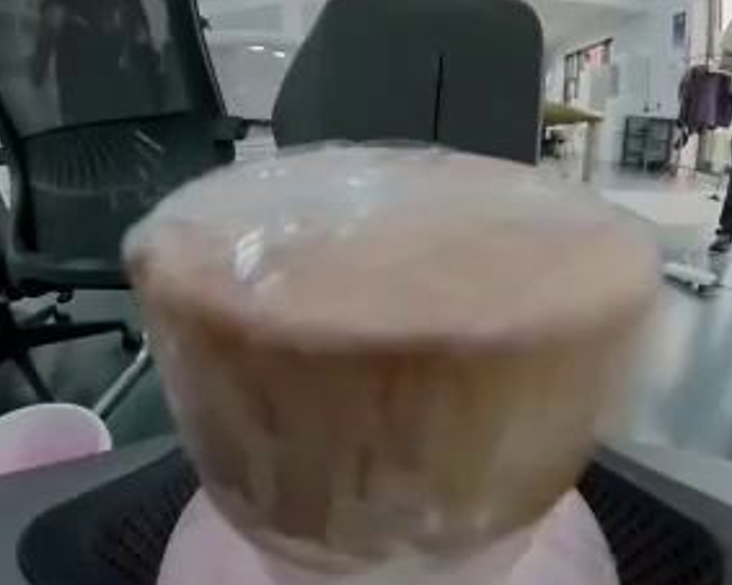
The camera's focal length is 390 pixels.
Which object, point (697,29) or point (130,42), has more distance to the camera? Point (697,29).
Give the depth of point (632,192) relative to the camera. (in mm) ~2480 mm.
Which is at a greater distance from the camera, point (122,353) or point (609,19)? Point (609,19).
